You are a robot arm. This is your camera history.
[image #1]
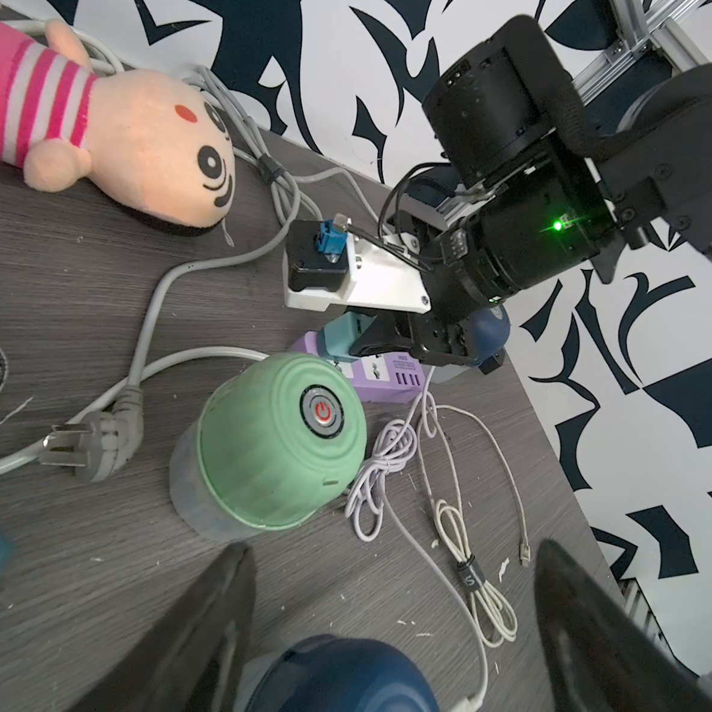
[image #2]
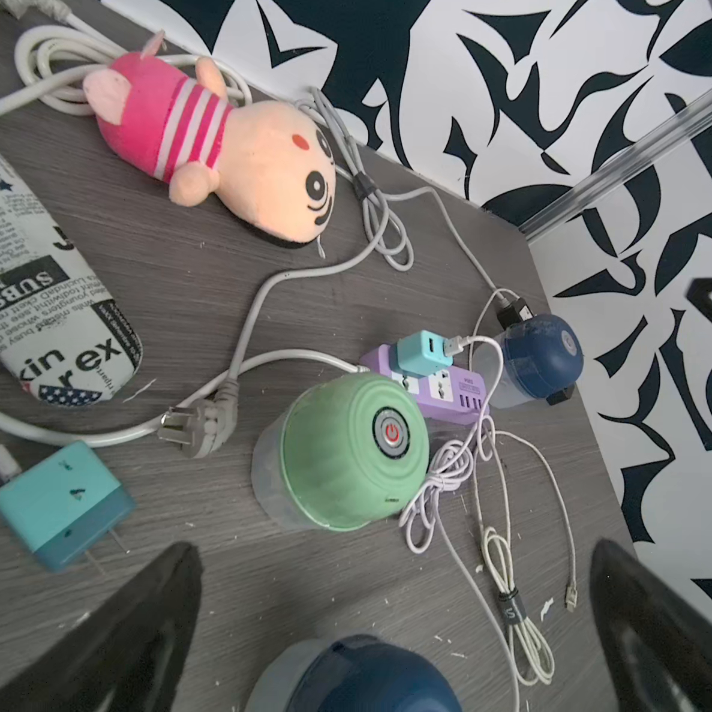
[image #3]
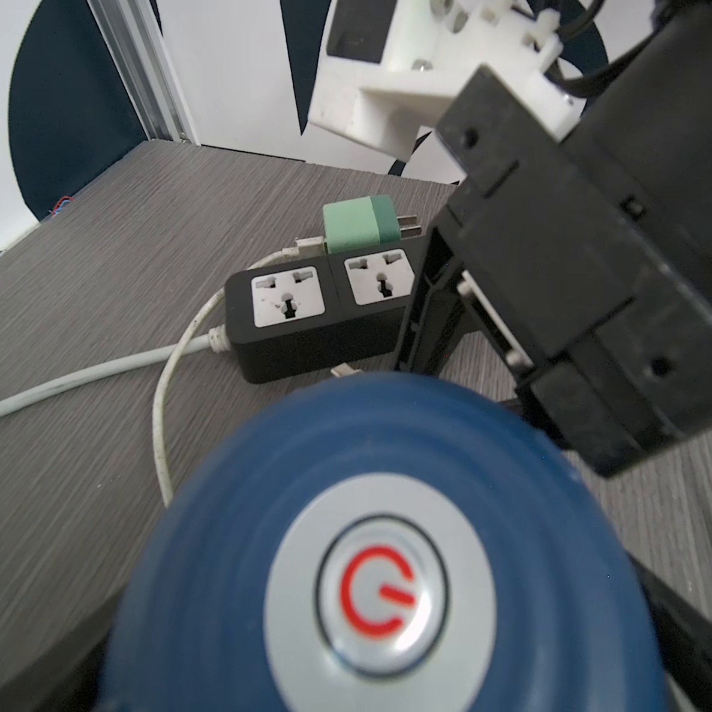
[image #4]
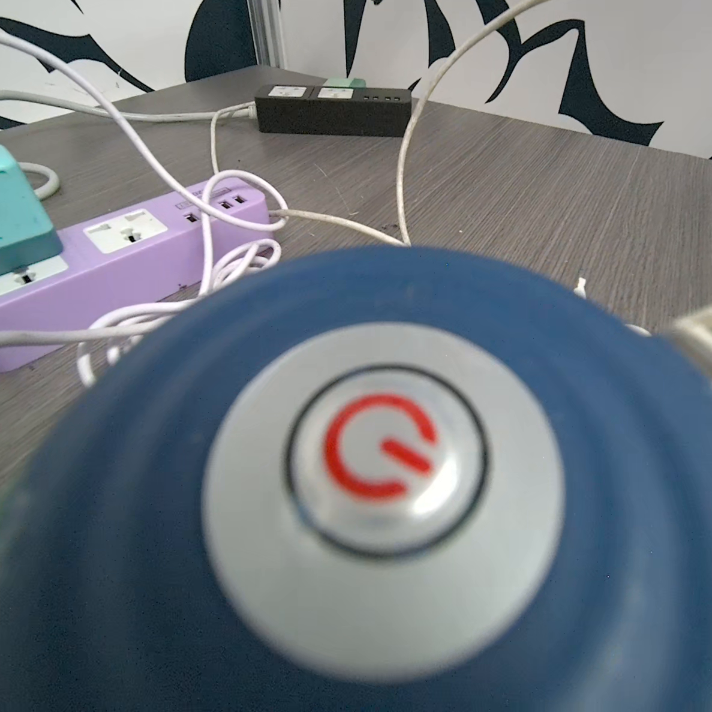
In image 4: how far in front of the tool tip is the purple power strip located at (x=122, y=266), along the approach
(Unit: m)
Around 0.137 metres.
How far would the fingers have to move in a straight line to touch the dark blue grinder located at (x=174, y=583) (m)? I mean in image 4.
Around 0.047 metres.
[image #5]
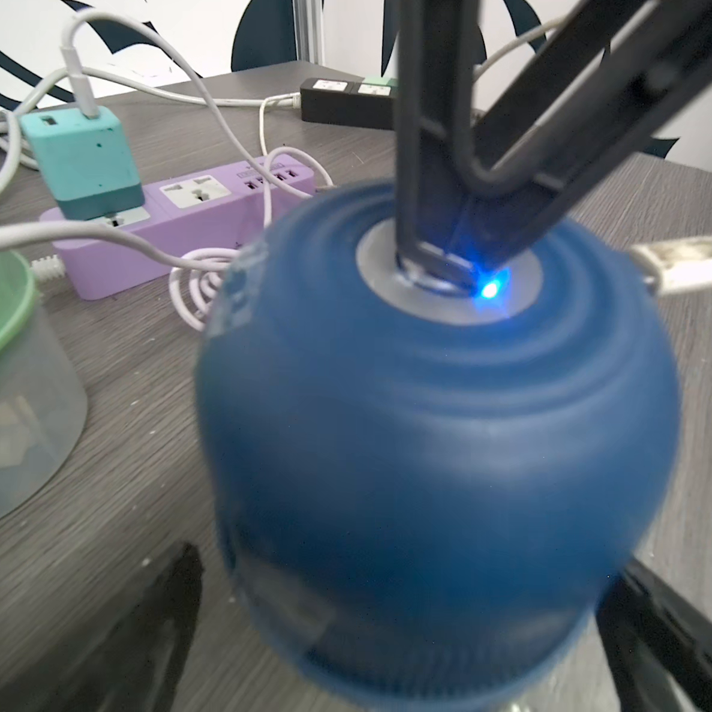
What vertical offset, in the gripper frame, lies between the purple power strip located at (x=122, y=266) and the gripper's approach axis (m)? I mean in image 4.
0.026 metres up.
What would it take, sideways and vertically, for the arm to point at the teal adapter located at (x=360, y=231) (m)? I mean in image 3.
0.015 metres to the left, 0.032 metres up.
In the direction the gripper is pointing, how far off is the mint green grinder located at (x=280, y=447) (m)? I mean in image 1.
Around 0.086 metres.
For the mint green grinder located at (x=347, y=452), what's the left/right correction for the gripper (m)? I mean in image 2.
0.020 metres to the left.
